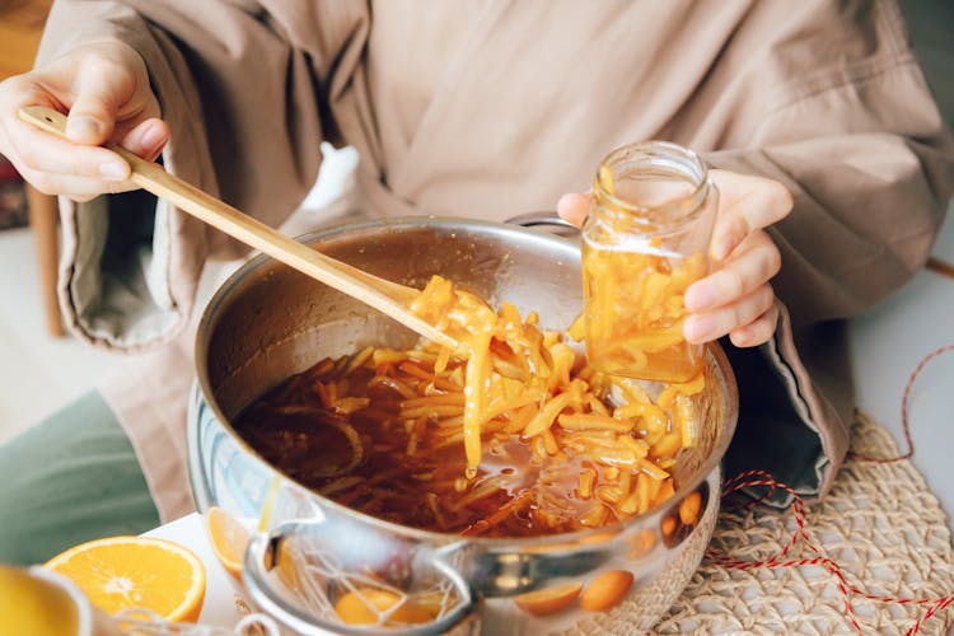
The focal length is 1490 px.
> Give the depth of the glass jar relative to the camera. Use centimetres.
67.9
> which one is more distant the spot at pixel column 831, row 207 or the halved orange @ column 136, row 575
spot at pixel column 831, row 207
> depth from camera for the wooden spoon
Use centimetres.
70.5
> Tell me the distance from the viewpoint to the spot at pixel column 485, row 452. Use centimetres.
74.0
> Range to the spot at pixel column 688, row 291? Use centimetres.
68.1
